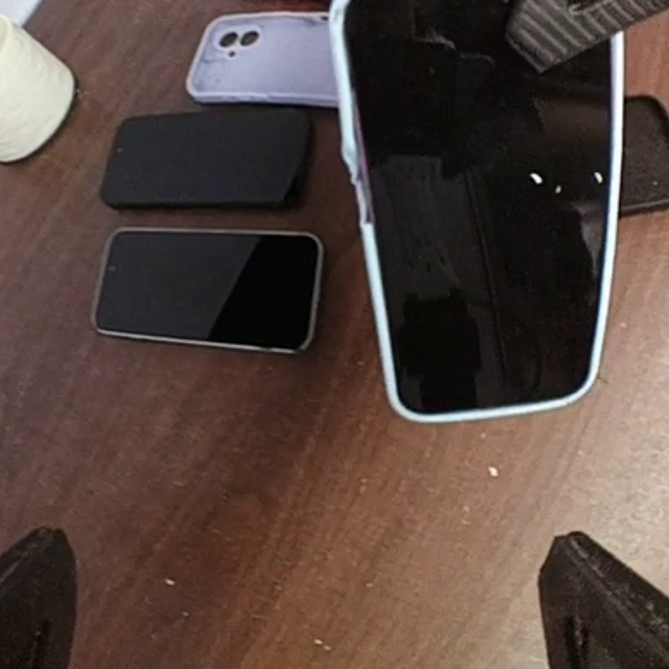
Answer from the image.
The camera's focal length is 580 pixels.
### A card covers exactly one half of the image, right or left. Which half must it be if the bare phone at x=209, y=292 is showing?
right

### Hit the bare phone at x=209, y=292 sideways toward the nearest side edge of the frame. Which way is that, right or left?
left

